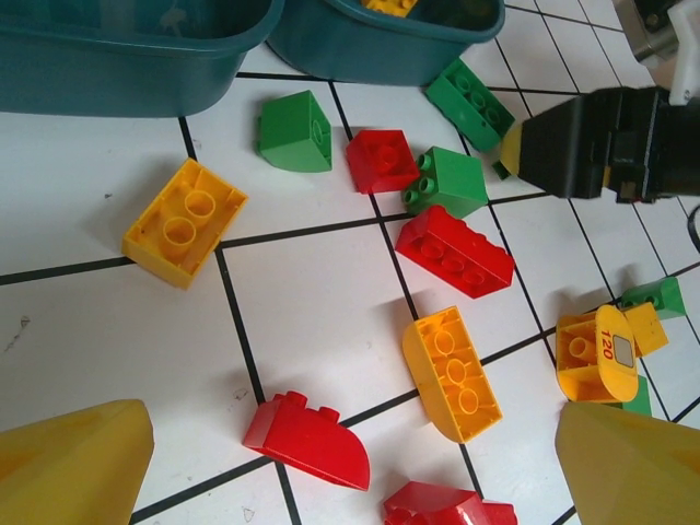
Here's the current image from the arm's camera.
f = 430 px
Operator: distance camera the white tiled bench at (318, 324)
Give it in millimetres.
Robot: Its depth is about 221 millimetres.
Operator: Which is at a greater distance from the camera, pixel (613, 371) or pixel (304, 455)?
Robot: Pixel (613, 371) is farther.
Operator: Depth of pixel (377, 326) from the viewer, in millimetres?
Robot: The depth is 237 millimetres.
